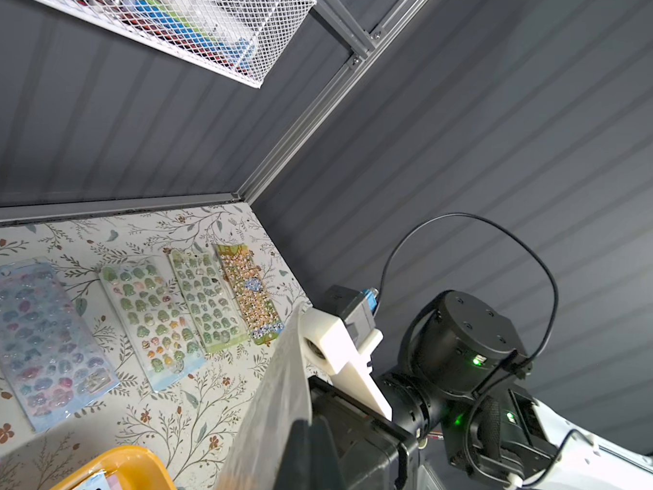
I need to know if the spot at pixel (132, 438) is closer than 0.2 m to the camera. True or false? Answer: false
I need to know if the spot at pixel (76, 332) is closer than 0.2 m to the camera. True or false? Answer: false
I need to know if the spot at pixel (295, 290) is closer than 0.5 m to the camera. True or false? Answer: false
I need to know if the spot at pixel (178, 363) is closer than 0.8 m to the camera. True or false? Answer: true
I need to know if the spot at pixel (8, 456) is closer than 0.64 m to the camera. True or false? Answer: true
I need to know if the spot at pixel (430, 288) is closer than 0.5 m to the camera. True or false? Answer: false
